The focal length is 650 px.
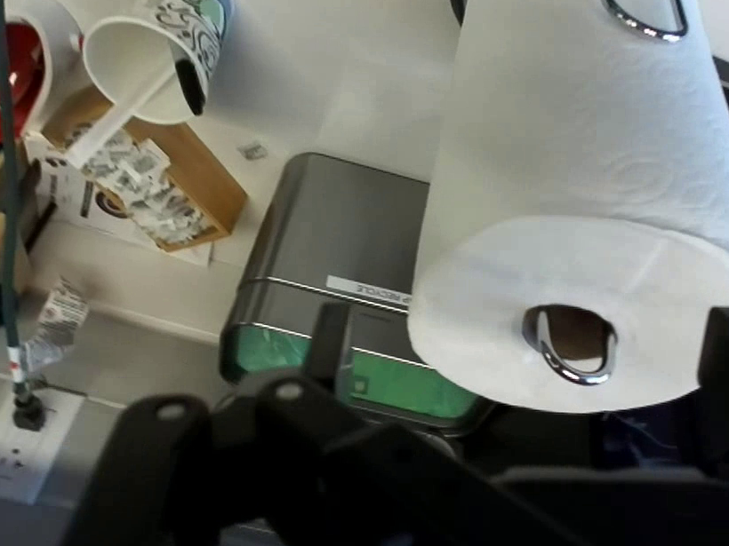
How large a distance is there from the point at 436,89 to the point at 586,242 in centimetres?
37.2

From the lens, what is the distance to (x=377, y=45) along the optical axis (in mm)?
543

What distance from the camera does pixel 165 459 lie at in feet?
0.32

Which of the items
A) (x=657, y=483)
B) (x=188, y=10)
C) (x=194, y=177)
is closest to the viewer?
(x=657, y=483)

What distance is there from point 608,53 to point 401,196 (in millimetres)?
368

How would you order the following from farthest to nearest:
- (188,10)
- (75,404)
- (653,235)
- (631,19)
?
1. (75,404)
2. (188,10)
3. (631,19)
4. (653,235)

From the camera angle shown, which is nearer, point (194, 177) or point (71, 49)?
point (71, 49)

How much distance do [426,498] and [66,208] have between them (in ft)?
2.42

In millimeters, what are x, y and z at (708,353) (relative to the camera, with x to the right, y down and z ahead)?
(82, 19, 152)

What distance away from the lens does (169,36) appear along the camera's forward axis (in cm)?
45.5

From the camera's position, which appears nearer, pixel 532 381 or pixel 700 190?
pixel 700 190

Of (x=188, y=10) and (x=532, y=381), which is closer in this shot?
(x=532, y=381)

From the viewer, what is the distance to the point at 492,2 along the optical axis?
0.33m

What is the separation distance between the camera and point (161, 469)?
0.10m

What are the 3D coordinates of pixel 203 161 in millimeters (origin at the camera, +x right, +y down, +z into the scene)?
(-156, -109, 643)

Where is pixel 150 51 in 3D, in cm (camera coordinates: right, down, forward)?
(-15.6, -16.2, 48.4)

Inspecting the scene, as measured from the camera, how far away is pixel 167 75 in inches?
19.21

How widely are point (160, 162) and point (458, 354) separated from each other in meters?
0.38

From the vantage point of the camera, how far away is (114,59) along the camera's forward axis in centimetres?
47.6

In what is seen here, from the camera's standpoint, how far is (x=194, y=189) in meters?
0.61

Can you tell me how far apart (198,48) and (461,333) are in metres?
0.30

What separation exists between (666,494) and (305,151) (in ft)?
1.93

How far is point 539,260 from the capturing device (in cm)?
24.3
